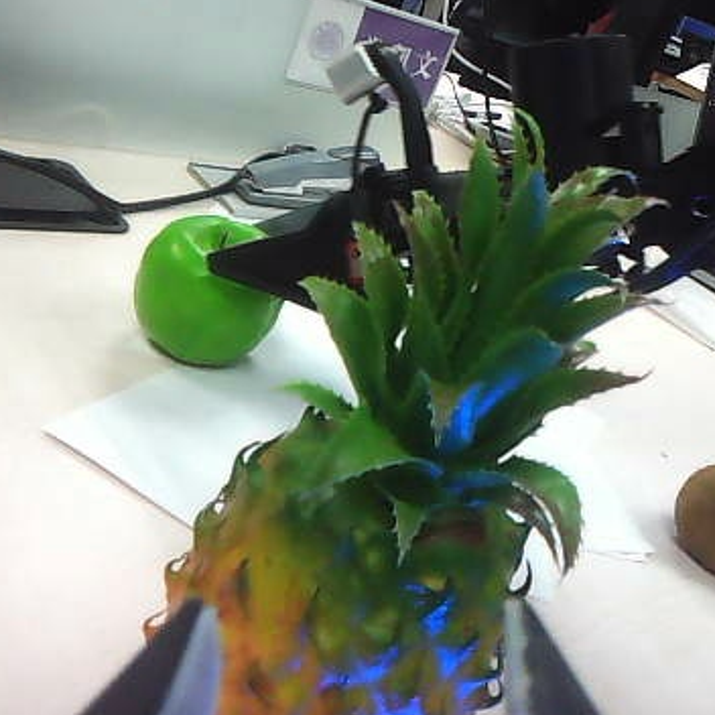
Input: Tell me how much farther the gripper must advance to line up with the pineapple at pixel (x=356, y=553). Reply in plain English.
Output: Estimated 0.101 m.
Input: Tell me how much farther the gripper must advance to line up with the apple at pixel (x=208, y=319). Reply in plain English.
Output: Estimated 0.332 m.
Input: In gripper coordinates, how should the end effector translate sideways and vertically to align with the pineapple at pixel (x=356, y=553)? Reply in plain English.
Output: It's 0.015 m to the left and 0.101 m down.
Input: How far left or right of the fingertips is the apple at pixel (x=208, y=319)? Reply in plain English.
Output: Maybe 0.118 m to the left.
